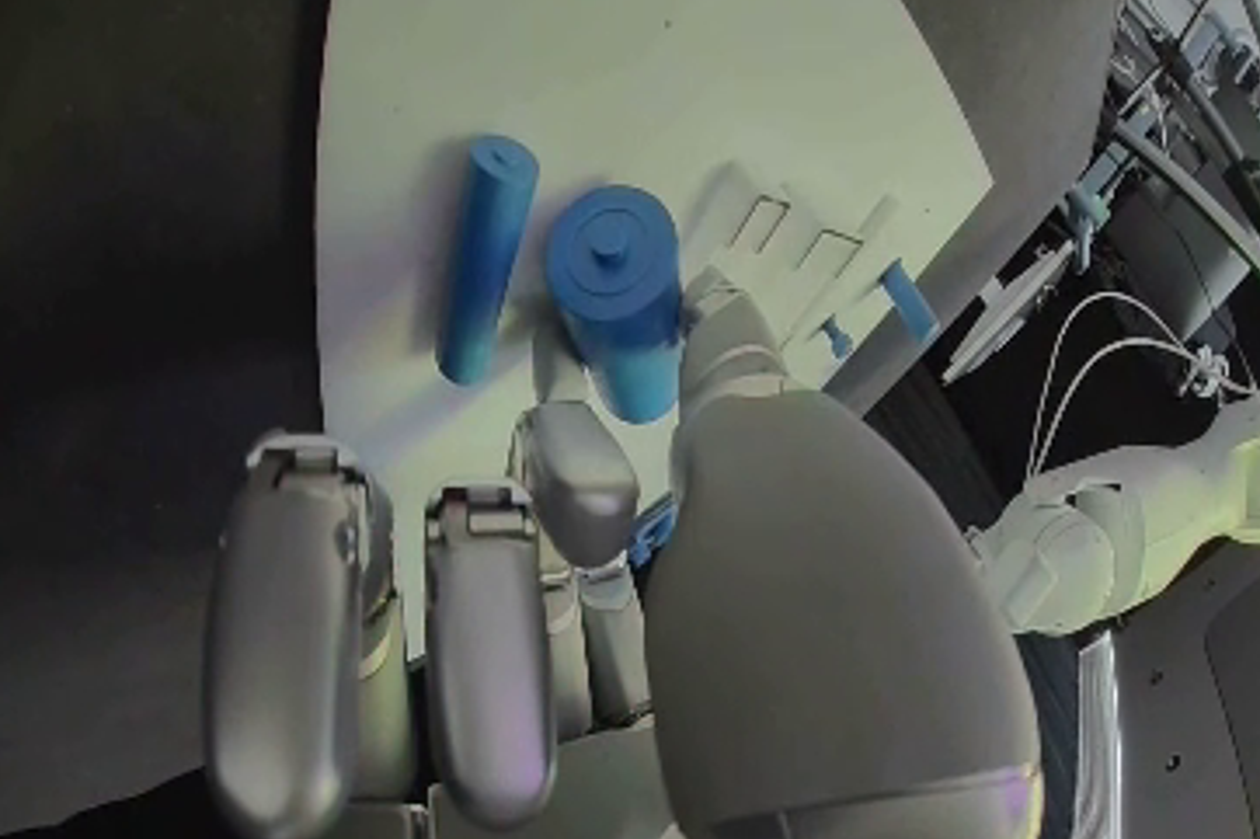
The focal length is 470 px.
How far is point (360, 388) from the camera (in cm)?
10.9
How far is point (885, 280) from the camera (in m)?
0.26
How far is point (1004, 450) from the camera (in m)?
2.24
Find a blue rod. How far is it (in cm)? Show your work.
Position in the image: (482, 255)
Endpoints: (458, 384), (509, 139)
Apparent span = sqrt((509 - 458)**2 + (384 - 139)**2) = 250 px
Physical span ~ 5.0 cm
Depth = focal length * physical span / apparent span = 470 * 5.0 / 250 = 9.4 cm
